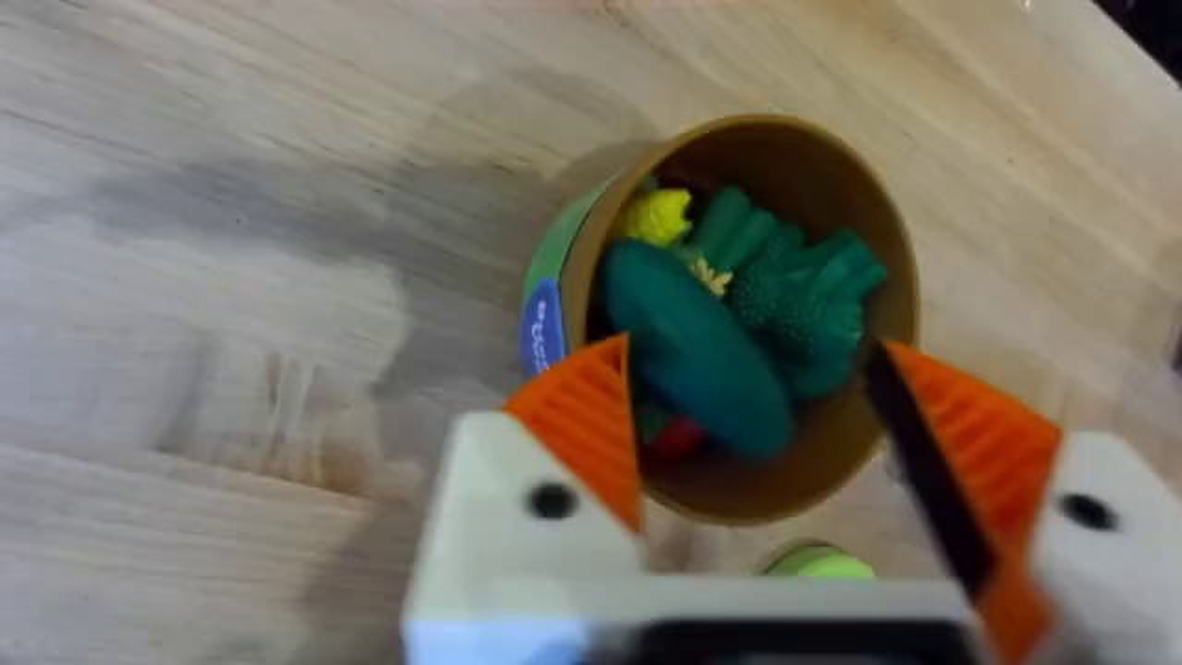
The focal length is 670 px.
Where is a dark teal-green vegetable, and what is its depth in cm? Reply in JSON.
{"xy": [693, 351], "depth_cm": 20.7}
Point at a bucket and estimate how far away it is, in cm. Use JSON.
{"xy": [868, 204], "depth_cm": 24.3}
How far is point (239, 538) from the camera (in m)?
0.253
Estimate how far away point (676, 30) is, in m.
0.311
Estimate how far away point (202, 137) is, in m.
0.239
